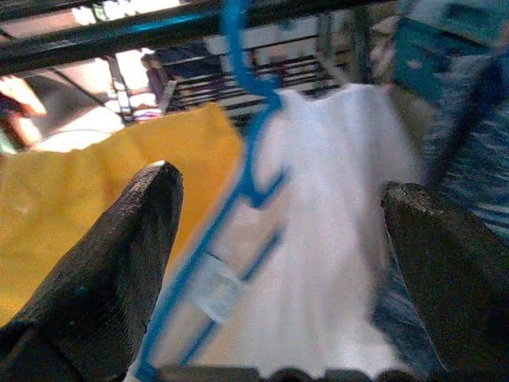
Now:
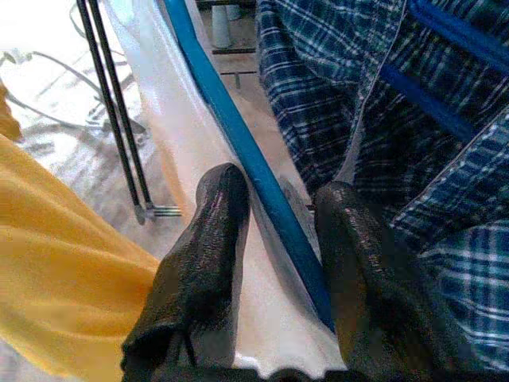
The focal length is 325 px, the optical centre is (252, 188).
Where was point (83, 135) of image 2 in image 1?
hidden
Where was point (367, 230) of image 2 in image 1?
on the gripper
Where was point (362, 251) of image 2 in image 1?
on the gripper
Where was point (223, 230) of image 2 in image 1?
on the gripper
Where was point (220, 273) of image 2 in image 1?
on the gripper
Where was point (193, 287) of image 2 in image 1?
on the gripper
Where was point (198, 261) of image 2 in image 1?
on the gripper
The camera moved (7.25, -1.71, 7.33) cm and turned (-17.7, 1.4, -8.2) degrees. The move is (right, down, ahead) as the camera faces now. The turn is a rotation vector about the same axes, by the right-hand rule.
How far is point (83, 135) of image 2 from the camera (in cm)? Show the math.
Same point in image 1: hidden, so can't triangulate
Estimated depth ≈ 105.3 cm
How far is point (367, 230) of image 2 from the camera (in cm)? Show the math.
Same point in image 1: it moves with the camera, so can't triangulate
Estimated depth ≈ 6.8 cm
